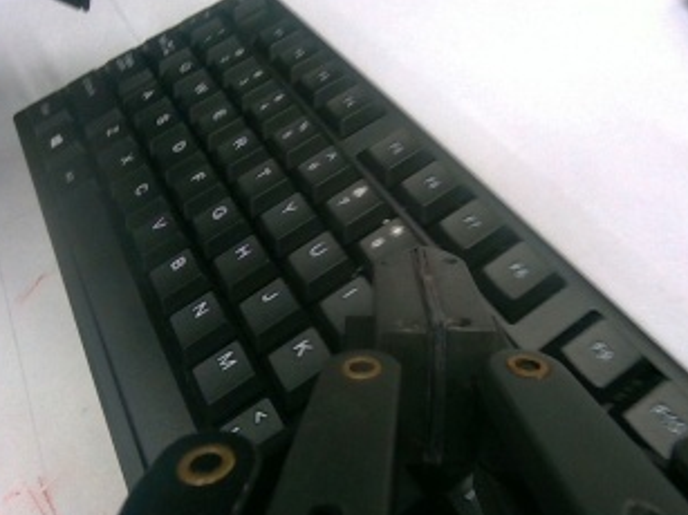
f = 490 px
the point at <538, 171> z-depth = 7 inches.
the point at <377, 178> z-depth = 6 inches.
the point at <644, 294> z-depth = 5 inches.
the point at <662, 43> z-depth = 7 inches.
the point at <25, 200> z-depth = 8 inches.
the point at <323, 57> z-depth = 7 inches.
